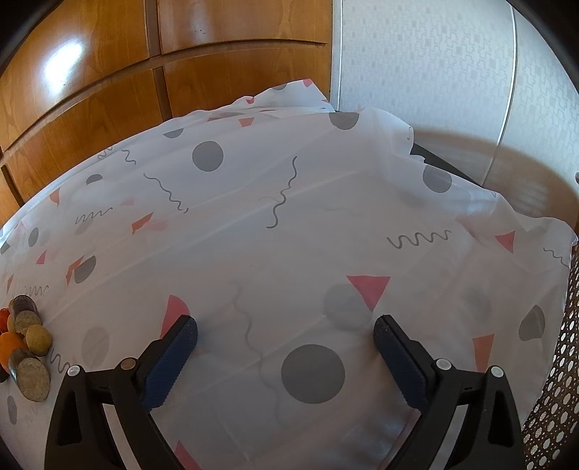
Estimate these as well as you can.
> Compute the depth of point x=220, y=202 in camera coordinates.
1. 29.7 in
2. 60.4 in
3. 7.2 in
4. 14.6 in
3. 7.2 in
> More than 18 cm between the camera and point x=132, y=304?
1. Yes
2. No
2. No
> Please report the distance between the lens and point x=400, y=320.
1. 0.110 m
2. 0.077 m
1. 0.110 m
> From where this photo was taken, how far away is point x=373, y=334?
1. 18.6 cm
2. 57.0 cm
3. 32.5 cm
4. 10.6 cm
4. 10.6 cm
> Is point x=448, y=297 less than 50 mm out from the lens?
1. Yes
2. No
2. No
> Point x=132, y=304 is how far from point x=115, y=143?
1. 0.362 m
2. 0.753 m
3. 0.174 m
1. 0.362 m
